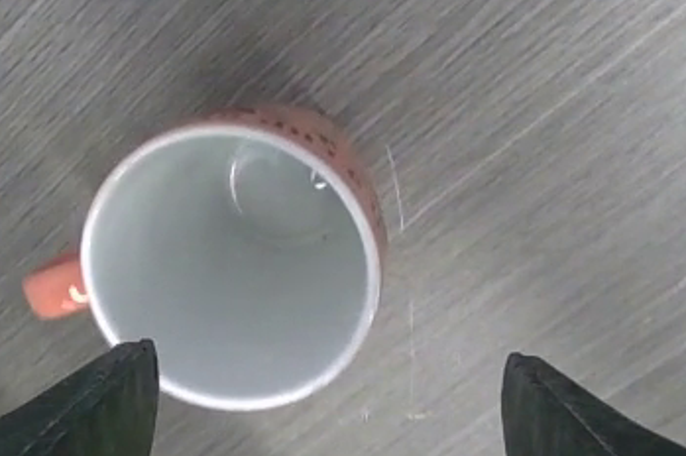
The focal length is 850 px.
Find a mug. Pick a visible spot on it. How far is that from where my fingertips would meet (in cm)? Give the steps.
Where the fingertips would meet: pixel (323, 372), depth ≈ 14.9 cm
Mug: pixel (230, 264), depth ≈ 26.1 cm
Ahead = object depth − fingertip depth = 26.1 − 14.9 = 11.2 cm
Right of the fingertips ≈ -3.1 cm
Down from the fingertips ≈ -2.0 cm
Distance = √(ahead² + right² + down²) = √(11.2² + (-3.1)² + (-2.0)²) = 11.8 cm
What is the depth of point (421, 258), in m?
0.280
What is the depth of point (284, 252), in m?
0.282
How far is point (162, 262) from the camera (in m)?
0.221
